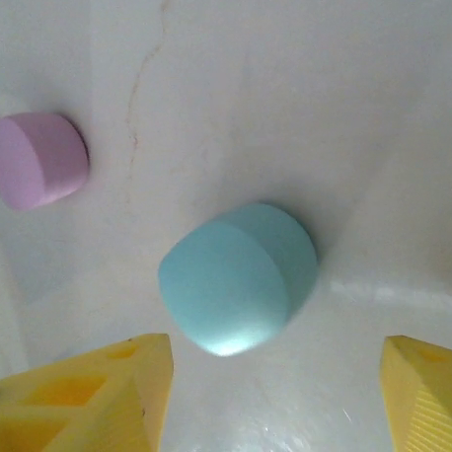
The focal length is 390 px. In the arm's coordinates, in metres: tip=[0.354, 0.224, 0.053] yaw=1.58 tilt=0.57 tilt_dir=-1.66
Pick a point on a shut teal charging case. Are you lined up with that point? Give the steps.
Shut teal charging case: at (239, 289)
Where the gripper would land: (338, 283)
Error right in the picture: about -0.014 m
Error up in the picture: about 0.012 m
Picture right, in the arm's axes = (cos(yaw), sin(yaw)) = (cos(1.58), sin(1.58)) = (-0.009, 1.000)
Picture up, in the arm's axes = (-sin(yaw), cos(yaw)) = (-1.000, -0.009)
Move = error right * picture right + error up * picture up = -0.014 * (-0.009, 1.000) + 0.012 * (-1.000, -0.009) = (-0.012, -0.014) m
Target = tip + move = (0.354, 0.224) + (-0.012, -0.014) = (0.342, 0.210) m
Length of the move = sqrt((-0.012)^2 + (-0.014)^2) = 0.018 m
Lined up (within 0.02 m)? 0.018 < 0.02, so yes
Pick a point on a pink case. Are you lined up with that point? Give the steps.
Pink case: at (36, 160)
Where the gripper would land: (338, 283)
Error right in the picture: about -0.123 m
Error up in the picture: about 0.028 m
Picture right, in the arm's axes = (cos(yaw), sin(yaw)) = (cos(1.58), sin(1.58)) = (-0.009, 1.000)
Picture up, in the arm's axes = (-sin(yaw), cos(yaw)) = (-1.000, -0.009)
Move = error right * picture right + error up * picture up = -0.123 * (-0.009, 1.000) + 0.028 * (-1.000, -0.009) = (-0.027, -0.123) m
Target = tip + move = (0.354, 0.224) + (-0.027, -0.123) = (0.327, 0.101) m
Length of the move = sqrt((-0.027)^2 + (-0.123)^2) = 0.126 m
Lined up (within 0.02 m)? 0.126 >= 0.02, so no
